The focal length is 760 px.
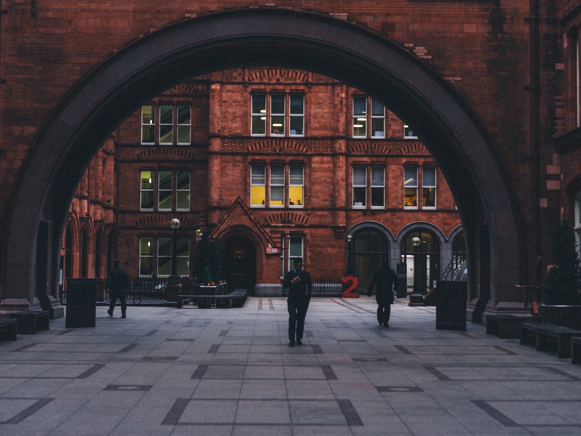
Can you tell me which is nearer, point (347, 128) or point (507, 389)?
point (507, 389)

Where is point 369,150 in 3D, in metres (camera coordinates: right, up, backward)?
(4.78, 4.06, -45.96)

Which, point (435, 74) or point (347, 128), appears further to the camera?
point (347, 128)

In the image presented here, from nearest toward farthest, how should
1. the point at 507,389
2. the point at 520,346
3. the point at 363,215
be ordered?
the point at 507,389 < the point at 520,346 < the point at 363,215

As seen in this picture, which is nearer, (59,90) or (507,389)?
(507,389)

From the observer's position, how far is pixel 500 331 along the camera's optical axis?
1785 cm

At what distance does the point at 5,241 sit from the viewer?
63.5 feet

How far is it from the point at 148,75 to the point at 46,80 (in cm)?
259

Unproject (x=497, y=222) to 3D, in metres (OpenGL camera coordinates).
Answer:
(5.35, -0.11, -19.60)

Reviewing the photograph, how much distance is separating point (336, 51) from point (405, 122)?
13.8 ft

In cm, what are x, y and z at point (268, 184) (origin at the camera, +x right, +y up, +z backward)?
(-130, 202, -4556)

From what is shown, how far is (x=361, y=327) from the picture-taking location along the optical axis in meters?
20.6

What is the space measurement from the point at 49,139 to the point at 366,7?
29.2 ft

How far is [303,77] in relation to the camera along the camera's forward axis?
45.2 m

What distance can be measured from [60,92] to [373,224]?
28506mm

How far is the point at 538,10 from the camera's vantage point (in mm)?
20165

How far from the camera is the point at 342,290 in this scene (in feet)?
137

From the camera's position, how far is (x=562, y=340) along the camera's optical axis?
13979mm

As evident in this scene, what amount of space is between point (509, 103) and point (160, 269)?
105ft

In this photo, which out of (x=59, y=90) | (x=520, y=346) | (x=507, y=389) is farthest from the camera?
(x=59, y=90)

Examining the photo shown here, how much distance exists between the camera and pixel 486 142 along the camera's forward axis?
19.7 m

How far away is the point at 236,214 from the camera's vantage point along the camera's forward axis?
42.5m

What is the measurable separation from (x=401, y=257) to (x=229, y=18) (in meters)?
28.2
